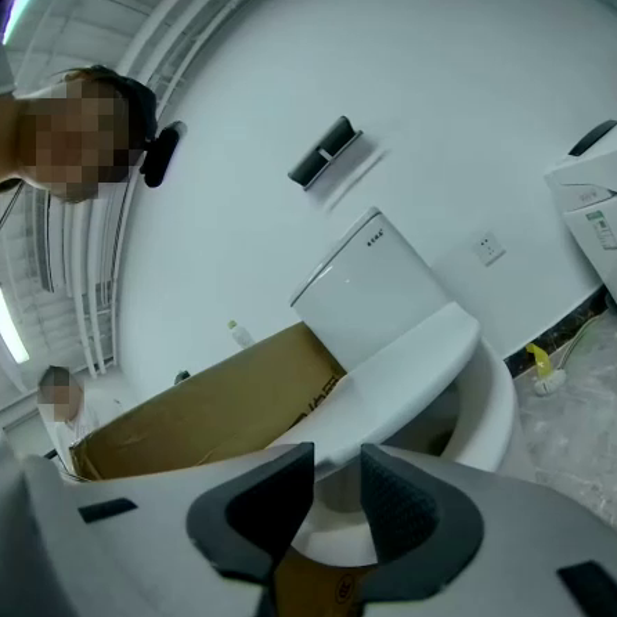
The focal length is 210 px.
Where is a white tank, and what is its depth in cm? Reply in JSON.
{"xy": [372, 288], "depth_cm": 49.1}
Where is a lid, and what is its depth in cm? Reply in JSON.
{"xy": [372, 212], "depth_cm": 43.3}
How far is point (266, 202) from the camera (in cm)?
77.1
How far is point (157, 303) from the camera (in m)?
1.376
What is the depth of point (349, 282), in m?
0.508
